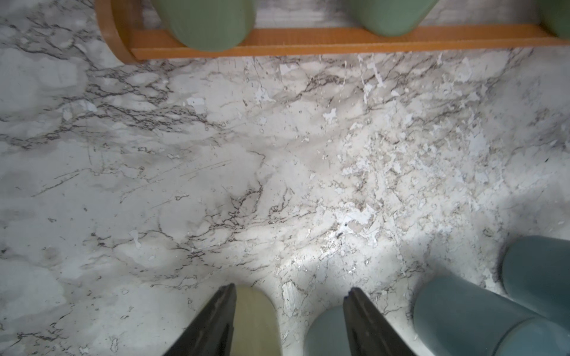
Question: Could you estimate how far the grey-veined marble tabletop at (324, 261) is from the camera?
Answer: The camera is 7.6 in from the grey-veined marble tabletop at (324, 261).

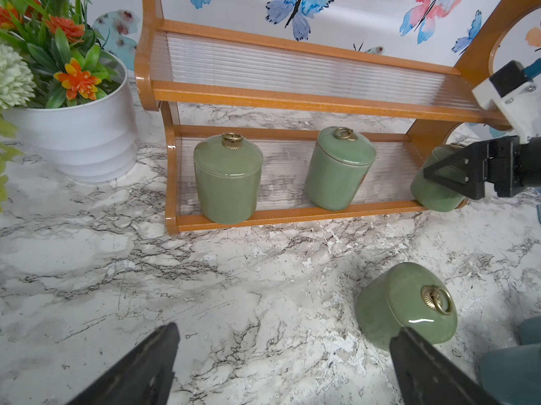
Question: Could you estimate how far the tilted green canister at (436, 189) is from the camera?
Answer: The camera is 13.0 in from the tilted green canister at (436, 189).

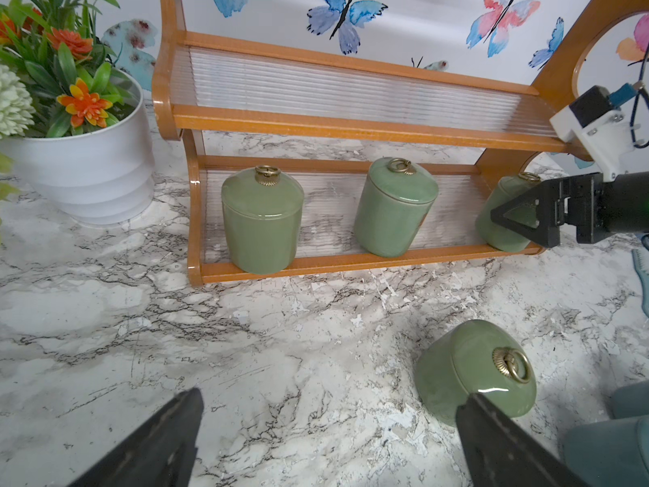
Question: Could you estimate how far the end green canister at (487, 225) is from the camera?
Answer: The camera is 14.5 in from the end green canister at (487, 225).

